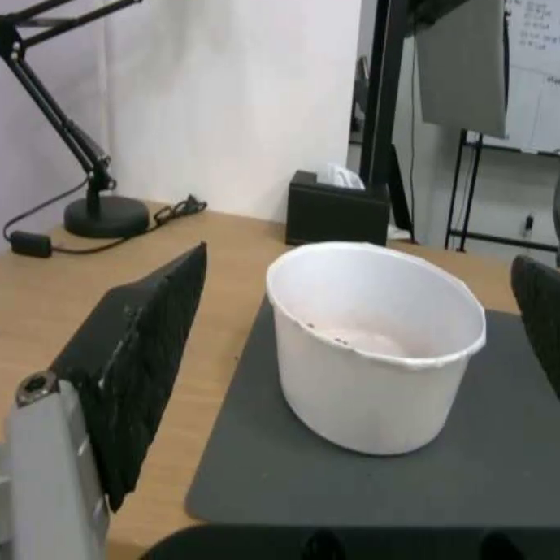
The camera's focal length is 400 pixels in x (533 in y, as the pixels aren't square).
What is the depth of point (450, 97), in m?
1.833
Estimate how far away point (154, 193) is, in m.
0.868
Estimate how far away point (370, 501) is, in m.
0.320
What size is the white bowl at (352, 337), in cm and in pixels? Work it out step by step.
Real size ≈ 18.2 cm
Opposite edges: (268, 295), (457, 390)
Apparent size = √((457 - 268)² + (390 - 295)²) = 212 px
